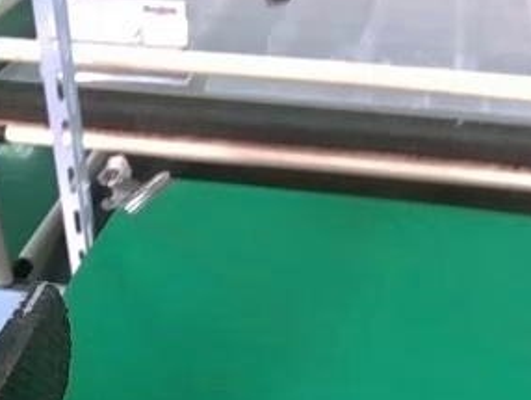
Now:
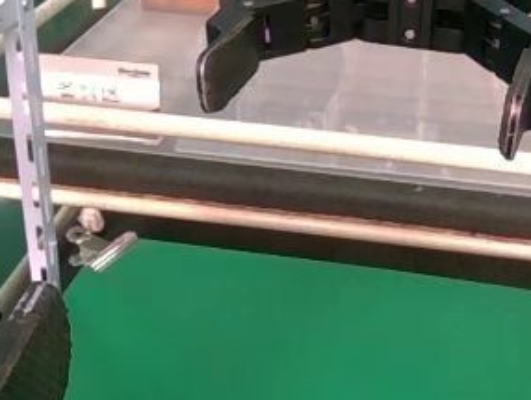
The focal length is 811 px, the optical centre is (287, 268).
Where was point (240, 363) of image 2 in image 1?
[281, 303]
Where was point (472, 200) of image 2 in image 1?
[515, 133]
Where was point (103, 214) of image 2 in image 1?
[130, 161]
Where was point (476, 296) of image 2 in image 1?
[522, 231]
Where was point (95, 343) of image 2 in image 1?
[132, 285]
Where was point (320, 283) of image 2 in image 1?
[360, 221]
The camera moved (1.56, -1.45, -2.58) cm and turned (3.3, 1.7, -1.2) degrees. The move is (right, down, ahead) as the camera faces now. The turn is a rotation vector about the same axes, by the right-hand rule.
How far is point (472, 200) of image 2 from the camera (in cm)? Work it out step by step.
In image 1: (515, 133)
Lens distortion: small
Without the rotation = (515, 133) rotated by (-3.3, -1.7, 1.2) degrees = (490, 186)
Parallax in x = 490 - 472 = 18 px
Pixels from centre = 490 - 287 = 203 px
Depth = (focal length * move right - pixels from centre * move ahead) / parallax = (811 * 1.56 - 203 * (-2.58)) / 18 = (1265.16 - (-523.74)) / 18 = 1788.9 / 18 = 99.4 cm
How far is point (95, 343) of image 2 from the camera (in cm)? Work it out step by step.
In image 1: (132, 285)
Lens distortion: small
Without the rotation = (132, 285) rotated by (-3.3, -1.7, 1.2) degrees = (106, 329)
Parallax in y = 329 - 343 = -14 px
Pixels from centre = 329 - 268 = 61 px
Depth = (focal length * move down - pixels from centre * move ahead) / parallax = (811 * (-1.45) - 61 * (-2.58)) / (-14) = (-1175.95 - (-157.38)) / (-14) = -1018.57 / (-14) = 72.8 cm
